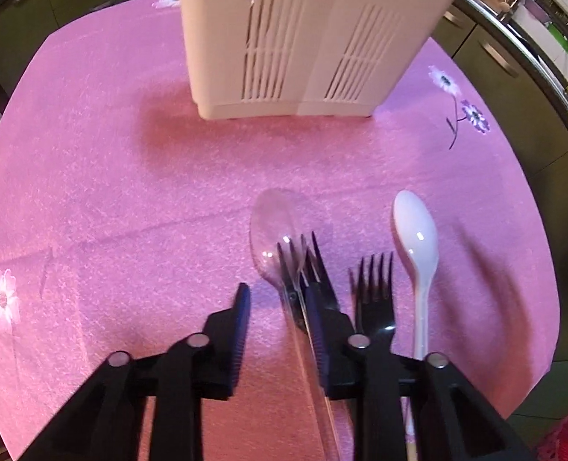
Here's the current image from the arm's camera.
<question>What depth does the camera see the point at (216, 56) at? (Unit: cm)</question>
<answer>11 centimeters</answer>
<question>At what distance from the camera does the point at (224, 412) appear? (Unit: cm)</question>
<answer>11 centimeters</answer>
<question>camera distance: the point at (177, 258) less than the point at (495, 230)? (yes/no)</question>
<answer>yes</answer>
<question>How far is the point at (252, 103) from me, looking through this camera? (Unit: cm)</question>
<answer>15 centimeters</answer>
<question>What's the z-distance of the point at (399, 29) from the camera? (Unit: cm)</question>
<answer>10 centimeters</answer>
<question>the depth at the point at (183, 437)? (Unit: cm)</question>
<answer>4 centimeters</answer>
